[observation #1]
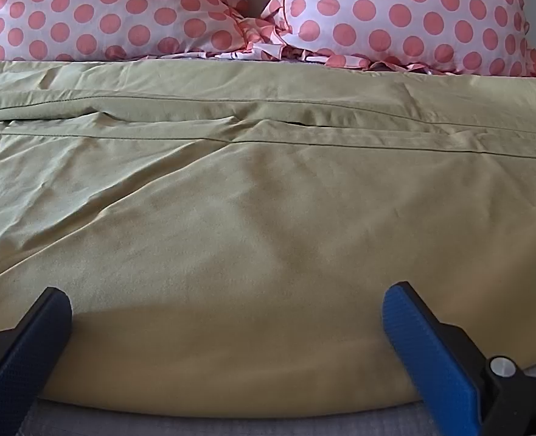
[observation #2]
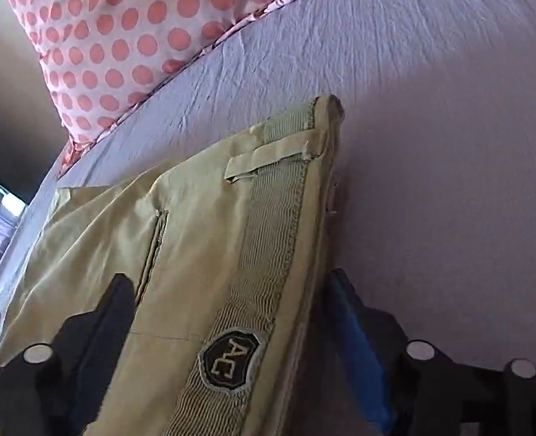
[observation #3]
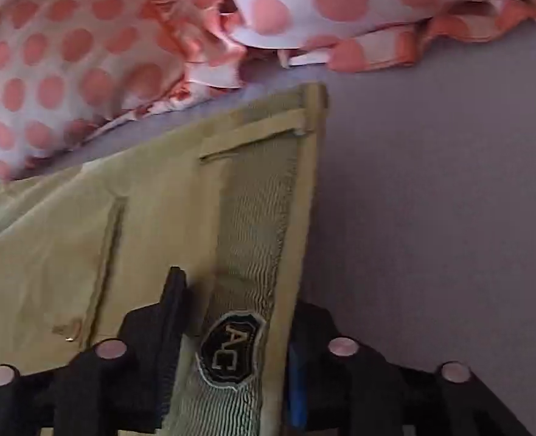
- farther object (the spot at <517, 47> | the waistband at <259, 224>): spot at <517, 47>
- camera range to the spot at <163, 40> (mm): 249
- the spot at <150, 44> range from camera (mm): 246
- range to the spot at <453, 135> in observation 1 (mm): 241
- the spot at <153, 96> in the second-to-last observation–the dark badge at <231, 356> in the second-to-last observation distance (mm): 395
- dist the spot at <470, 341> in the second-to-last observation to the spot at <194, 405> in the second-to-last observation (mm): 84
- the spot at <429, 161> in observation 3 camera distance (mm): 144
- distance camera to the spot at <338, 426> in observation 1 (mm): 87
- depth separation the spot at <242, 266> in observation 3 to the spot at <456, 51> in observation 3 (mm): 48
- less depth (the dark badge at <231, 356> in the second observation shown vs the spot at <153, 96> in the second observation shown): dark badge at <231, 356> in the second observation shown
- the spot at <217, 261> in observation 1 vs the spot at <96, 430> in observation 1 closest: spot at <96, 430> in observation 1
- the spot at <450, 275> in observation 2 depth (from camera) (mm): 107
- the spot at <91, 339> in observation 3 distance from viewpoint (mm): 139
